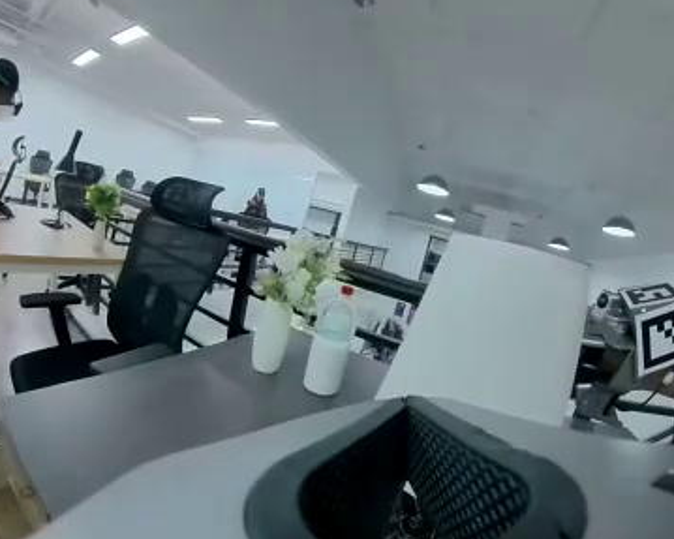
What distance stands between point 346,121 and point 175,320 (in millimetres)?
4069

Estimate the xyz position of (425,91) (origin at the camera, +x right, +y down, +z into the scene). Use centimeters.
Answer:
(118.2, -262.6, 354.7)

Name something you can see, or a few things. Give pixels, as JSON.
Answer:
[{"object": "shade", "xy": [492, 329]}]

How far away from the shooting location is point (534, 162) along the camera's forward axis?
13.275 feet

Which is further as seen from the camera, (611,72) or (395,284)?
(611,72)

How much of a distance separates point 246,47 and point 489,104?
318.3 cm

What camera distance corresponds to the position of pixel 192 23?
71.23 inches

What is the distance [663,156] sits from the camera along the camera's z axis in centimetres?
214.9

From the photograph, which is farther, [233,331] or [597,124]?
[597,124]

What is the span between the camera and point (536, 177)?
4.462m

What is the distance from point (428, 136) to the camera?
469.6 cm

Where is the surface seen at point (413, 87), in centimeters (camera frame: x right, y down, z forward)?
(101.3, -267.3, 356.2)

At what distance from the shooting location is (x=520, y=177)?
4.733 meters

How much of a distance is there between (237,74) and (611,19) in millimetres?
3634

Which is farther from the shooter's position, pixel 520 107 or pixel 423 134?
pixel 423 134

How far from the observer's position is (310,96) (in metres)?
3.303

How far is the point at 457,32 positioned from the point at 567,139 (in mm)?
2408

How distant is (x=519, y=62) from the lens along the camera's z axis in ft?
7.716
